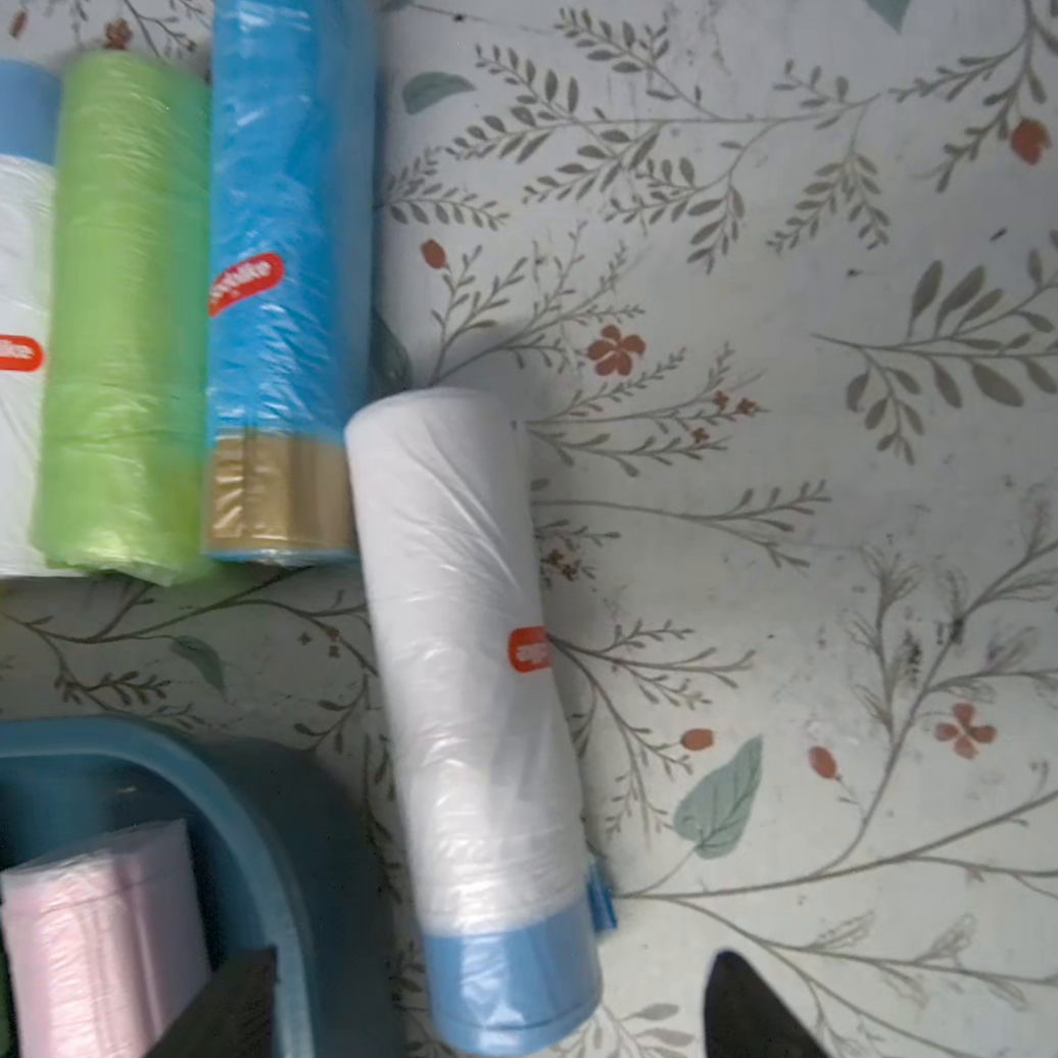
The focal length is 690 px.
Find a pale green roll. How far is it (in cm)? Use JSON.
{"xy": [117, 517], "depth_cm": 18.3}
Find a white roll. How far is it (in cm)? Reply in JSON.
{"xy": [2, 99], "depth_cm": 20.2}
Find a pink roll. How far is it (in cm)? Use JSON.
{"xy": [97, 912], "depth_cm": 18.1}
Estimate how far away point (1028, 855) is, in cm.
16.3
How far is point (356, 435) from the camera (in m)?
0.172
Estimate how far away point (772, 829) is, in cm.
17.8
